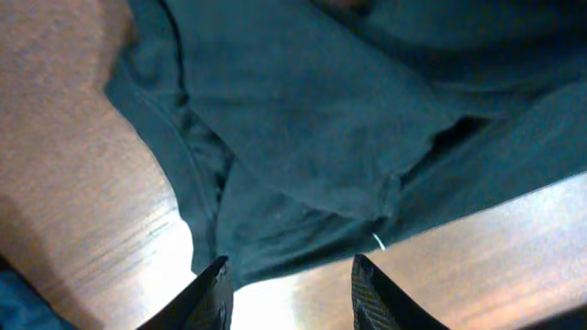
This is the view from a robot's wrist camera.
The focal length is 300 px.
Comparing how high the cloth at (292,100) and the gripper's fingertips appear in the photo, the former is higher.
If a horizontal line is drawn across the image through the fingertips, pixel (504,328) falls below it.
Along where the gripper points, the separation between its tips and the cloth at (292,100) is 4.1 inches.
